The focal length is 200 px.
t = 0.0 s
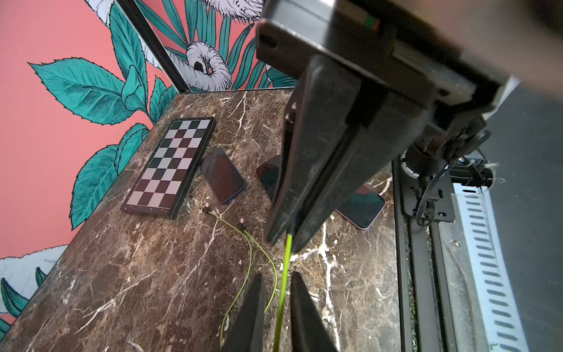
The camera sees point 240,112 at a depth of 598 millimeters.
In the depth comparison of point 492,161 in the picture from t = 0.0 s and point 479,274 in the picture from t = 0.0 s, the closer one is point 479,274 in the picture from t = 0.0 s.
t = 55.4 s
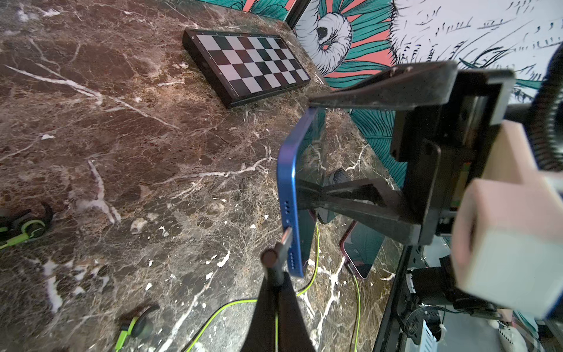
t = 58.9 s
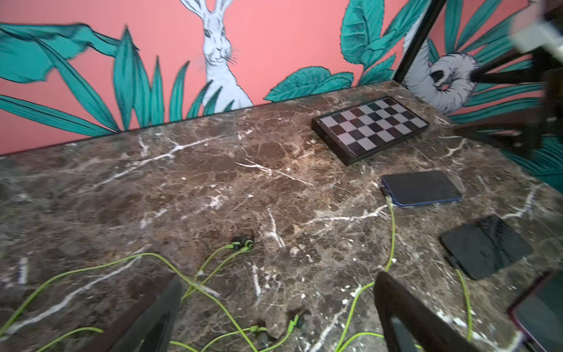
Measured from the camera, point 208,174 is 395 millimeters away.
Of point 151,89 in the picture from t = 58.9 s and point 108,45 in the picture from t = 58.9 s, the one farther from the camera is point 151,89 in the picture from t = 58.9 s.
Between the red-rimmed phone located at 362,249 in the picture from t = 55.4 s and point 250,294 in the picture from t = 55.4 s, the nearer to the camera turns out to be point 250,294 in the picture from t = 55.4 s.
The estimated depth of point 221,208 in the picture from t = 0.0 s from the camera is 434 millimeters.
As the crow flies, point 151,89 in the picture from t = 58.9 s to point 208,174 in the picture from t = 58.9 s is 237 millimeters.
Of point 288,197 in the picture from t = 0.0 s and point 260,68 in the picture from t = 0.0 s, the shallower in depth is point 288,197 in the picture from t = 0.0 s.
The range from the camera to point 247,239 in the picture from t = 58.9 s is 310 millimeters.
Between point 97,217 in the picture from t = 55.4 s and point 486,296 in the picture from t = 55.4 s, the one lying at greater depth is point 97,217 in the picture from t = 55.4 s.
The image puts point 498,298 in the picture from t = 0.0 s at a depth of 257 millimeters.
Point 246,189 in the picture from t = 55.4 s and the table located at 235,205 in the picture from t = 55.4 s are 31 millimeters apart.
